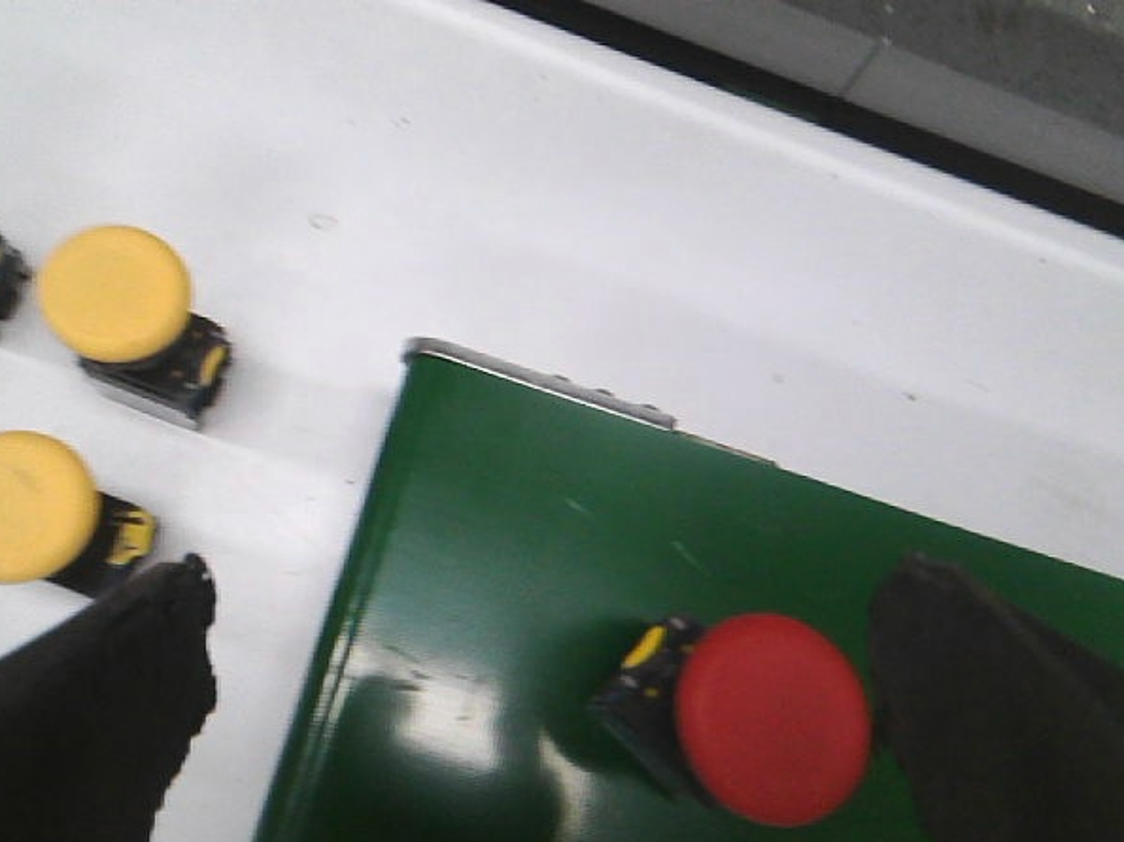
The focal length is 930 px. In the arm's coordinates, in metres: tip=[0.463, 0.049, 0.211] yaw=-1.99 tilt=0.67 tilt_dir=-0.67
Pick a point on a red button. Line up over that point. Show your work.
Red button: at (767, 718)
Going straight down, the gripper lands at: (434, 685)
Offset right in the picture: about 0.053 m
Offset up in the picture: about -0.005 m
Picture right, in the arm's axes = (cos(yaw), sin(yaw)) = (cos(-1.99), sin(-1.99)) = (-0.407, -0.913)
Picture up, in the arm's axes = (-sin(yaw), cos(yaw)) = (0.913, -0.407)
Move = offset right * picture right + offset up * picture up = 0.053 * (-0.407, -0.913) + (-0.005) * (0.913, -0.407) = (-0.026, -0.046) m
New position = tip + move = (0.463, 0.049) + (-0.026, -0.046) = (0.437, 0.003) m
Distance to move = sqrt((-0.026)^2 + (-0.046)^2) = 0.053 m
Lined up before moving (within 0.02 m)? 0.053 >= 0.02, so no
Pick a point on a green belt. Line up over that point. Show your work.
Green belt: at (514, 625)
Going straight down, the gripper lands at: (434, 685)
Offset right in the picture: about 0.019 m
Offset up in the picture: about 0.015 m
Picture right, in the arm's axes = (cos(yaw), sin(yaw)) = (cos(-1.99), sin(-1.99)) = (-0.407, -0.913)
Picture up, in the arm's axes = (-sin(yaw), cos(yaw)) = (0.913, -0.407)
Move = offset right * picture right + offset up * picture up = 0.019 * (-0.407, -0.913) + 0.015 * (0.913, -0.407) = (0.006, -0.023) m
New position = tip + move = (0.463, 0.049) + (0.006, -0.023) = (0.469, 0.026) m
Distance to move = sqrt(0.006^2 + (-0.023)^2) = 0.024 m
Lined up before moving (within 0.02 m)? 0.024 >= 0.02, so no
